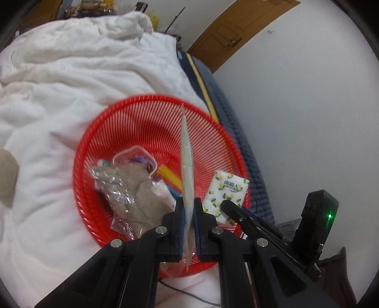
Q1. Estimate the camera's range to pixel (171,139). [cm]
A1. Around 36.2 cm

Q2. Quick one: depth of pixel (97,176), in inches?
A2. Around 6.5 in

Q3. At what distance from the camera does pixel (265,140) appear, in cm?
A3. Around 119.8 cm

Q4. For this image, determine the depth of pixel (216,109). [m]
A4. Around 0.838 m

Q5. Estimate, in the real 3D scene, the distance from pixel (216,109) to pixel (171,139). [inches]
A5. Around 23.2 in

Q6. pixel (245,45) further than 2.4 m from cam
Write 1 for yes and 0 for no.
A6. 0

